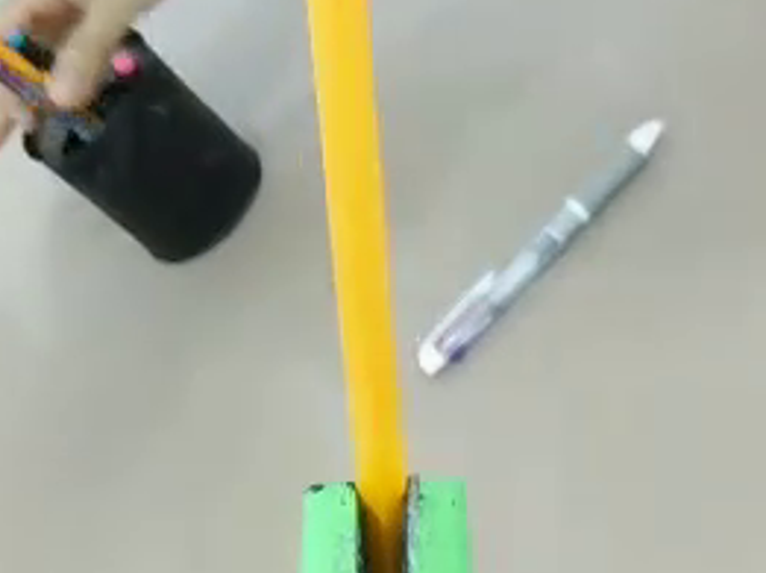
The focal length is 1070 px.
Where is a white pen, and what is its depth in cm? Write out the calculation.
Position in the image: (494, 292)
Edges: (423, 366), (660, 122)
Apparent size = √((660 − 423)² + (366 − 122)²) = 340 px
Actual size ≈ 14.2 cm
Depth = focal length × actual size / apparent size = 1070 × 14.2 / 340 = 44.7 cm
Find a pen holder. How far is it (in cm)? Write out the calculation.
Position in the image: (154, 160)
Edges: (100, 209), (203, 105)
Apparent size = √((203 − 100)² + (209 − 105)²) = 146 px
Actual size ≈ 7.2 cm
Depth = focal length × actual size / apparent size = 1070 × 7.2 / 146 = 52.8 cm
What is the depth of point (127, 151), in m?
0.49
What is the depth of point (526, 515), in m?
0.39
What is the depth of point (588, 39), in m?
0.49
